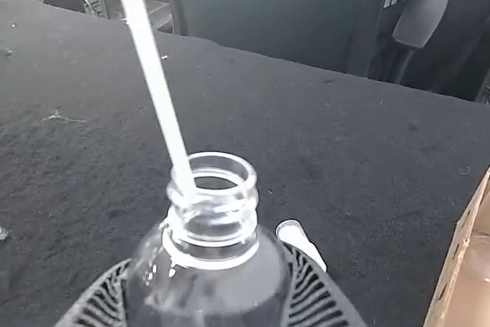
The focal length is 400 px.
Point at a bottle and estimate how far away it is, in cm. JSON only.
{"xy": [207, 289], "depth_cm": 10.1}
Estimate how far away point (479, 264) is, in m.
0.27
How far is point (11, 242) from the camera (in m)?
0.32
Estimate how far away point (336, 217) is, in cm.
31.2
